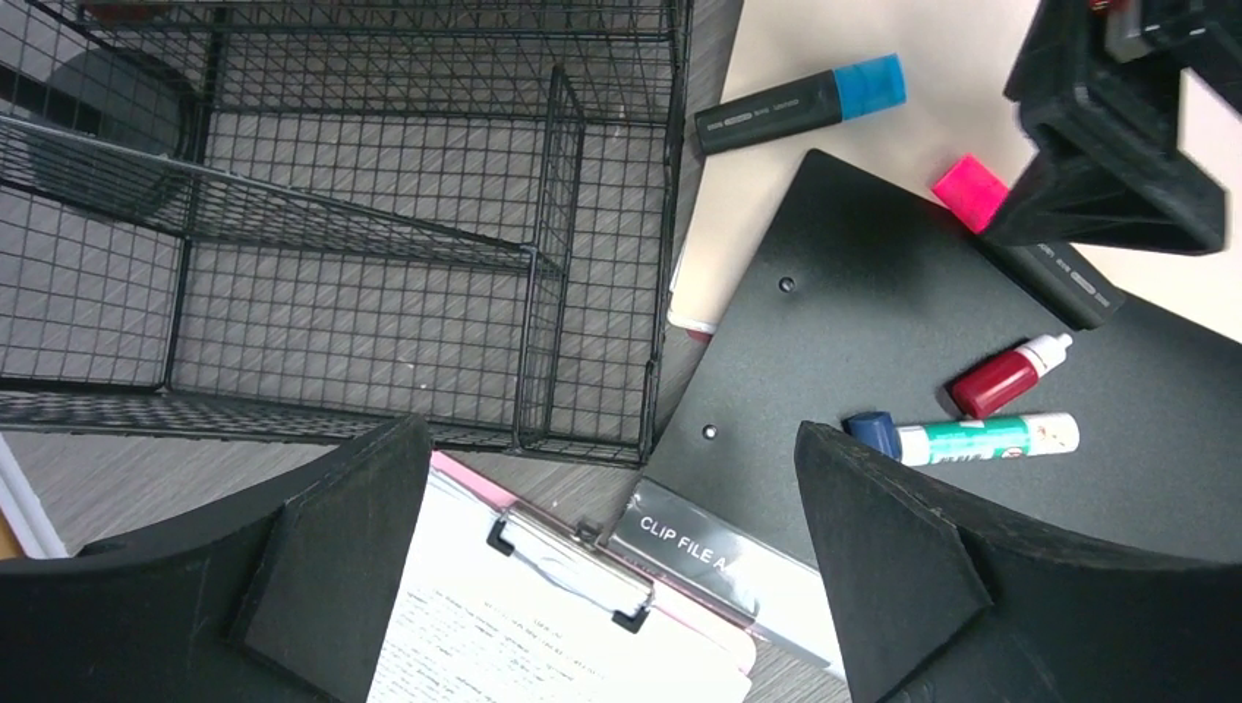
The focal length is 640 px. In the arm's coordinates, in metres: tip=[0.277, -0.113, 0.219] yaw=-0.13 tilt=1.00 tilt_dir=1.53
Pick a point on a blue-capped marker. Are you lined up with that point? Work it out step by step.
Blue-capped marker: at (842, 94)
Spot straight below the gripper: (658, 431)
Offset right in the image ≈ 0.096 m
Offset up in the image ≈ 0.170 m
Image right, in the arm's axes = (cos(yaw), sin(yaw)) = (cos(-0.13), sin(-0.13)) = (0.992, -0.130)
Image up, in the arm's axes = (-sin(yaw), cos(yaw)) = (0.130, 0.992)
Move = offset right · image right + offset up · image up = 0.096 · (0.992, -0.130) + 0.170 · (0.130, 0.992) = (0.117, 0.156) m
New position = tip + move = (0.277, -0.113) + (0.117, 0.156) = (0.394, 0.043) m
Length of the move = √(0.117² + 0.156²) = 0.195 m
Lined up (within 0.02 m)? 0.195 ≥ 0.02, so no
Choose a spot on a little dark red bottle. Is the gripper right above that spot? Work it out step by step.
Little dark red bottle: at (1011, 372)
Spot straight below the gripper: (658, 431)
Offset right in the image ≈ 0.171 m
Offset up in the image ≈ 0.028 m
Image right, in the arm's axes = (cos(yaw), sin(yaw)) = (cos(-0.13), sin(-0.13)) = (0.992, -0.130)
Image up, in the arm's axes = (-sin(yaw), cos(yaw)) = (0.130, 0.992)
Move = offset right · image right + offset up · image up = 0.171 · (0.992, -0.130) + 0.028 · (0.130, 0.992) = (0.173, 0.006) m
New position = tip + move = (0.277, -0.113) + (0.173, 0.006) = (0.450, -0.107) m
Length of the move = √(0.173² + 0.006²) = 0.173 m
Lined up (within 0.02 m)? 0.173 ≥ 0.02, so no
